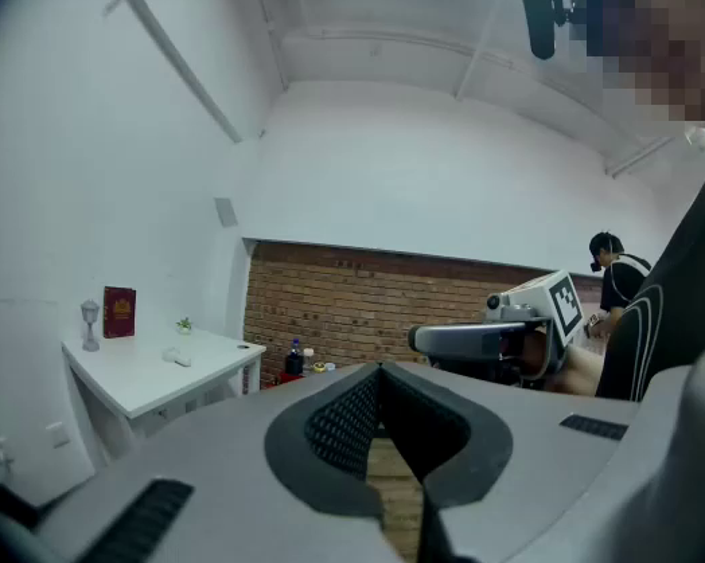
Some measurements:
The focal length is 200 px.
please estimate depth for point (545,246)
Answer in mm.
1204 mm.

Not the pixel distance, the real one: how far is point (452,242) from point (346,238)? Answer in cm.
73.2 cm.

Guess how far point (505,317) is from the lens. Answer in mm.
181 mm.

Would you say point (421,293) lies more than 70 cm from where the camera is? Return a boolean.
True

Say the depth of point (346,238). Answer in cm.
133.2 cm.

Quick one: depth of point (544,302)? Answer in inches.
5.7 in.

